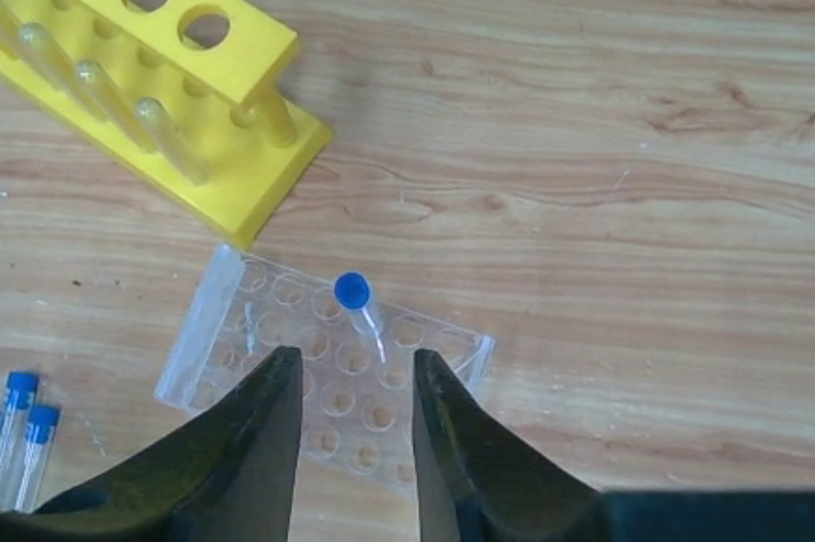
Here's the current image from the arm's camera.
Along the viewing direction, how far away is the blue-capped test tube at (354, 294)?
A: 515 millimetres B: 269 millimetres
B
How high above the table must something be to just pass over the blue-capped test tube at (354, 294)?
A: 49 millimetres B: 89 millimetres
B
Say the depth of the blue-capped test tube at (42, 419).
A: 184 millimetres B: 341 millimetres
B
